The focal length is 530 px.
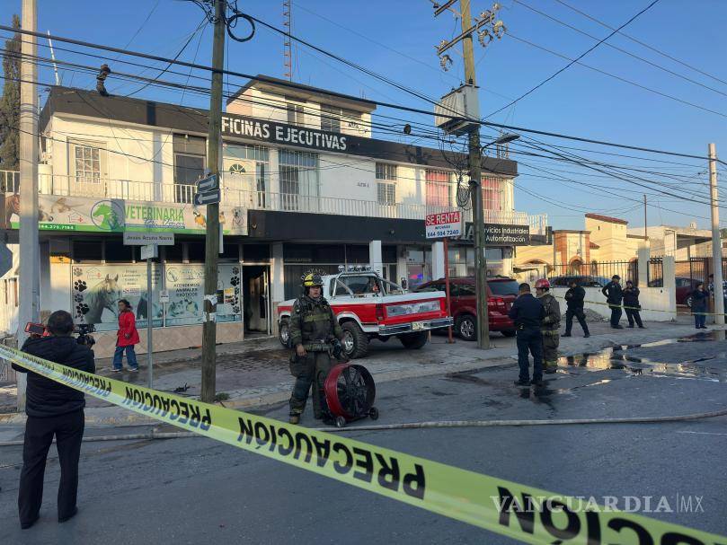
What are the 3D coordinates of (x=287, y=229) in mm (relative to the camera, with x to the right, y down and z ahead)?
(-2326, -1313, 16281)

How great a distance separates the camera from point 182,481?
5.09 m

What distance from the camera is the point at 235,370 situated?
1181 centimetres

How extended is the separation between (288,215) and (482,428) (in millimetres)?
11118

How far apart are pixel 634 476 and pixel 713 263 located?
1807 cm

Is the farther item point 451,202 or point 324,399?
point 451,202

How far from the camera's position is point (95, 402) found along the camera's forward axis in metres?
9.13

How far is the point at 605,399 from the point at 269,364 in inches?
287

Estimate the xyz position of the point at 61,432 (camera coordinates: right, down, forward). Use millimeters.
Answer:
(-2413, 1278, 4273)

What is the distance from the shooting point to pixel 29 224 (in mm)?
8844

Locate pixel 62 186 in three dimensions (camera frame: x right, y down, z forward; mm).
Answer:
(-7926, -2271, 14078)

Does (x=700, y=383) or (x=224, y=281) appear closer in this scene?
(x=700, y=383)

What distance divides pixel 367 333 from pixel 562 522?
996cm

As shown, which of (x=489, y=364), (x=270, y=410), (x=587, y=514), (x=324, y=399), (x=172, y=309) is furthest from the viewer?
(x=172, y=309)

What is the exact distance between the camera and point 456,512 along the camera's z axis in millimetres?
2383

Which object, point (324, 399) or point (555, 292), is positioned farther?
point (555, 292)

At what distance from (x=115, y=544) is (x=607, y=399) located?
6622 mm

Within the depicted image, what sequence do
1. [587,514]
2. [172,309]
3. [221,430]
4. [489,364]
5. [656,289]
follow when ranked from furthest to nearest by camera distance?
[656,289] > [172,309] > [489,364] > [221,430] > [587,514]

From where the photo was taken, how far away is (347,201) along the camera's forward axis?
19.3m

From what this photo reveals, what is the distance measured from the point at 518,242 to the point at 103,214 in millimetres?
16172

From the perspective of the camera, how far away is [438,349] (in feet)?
44.8

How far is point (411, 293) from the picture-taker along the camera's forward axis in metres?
12.9

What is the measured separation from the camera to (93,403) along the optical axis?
29.8 feet
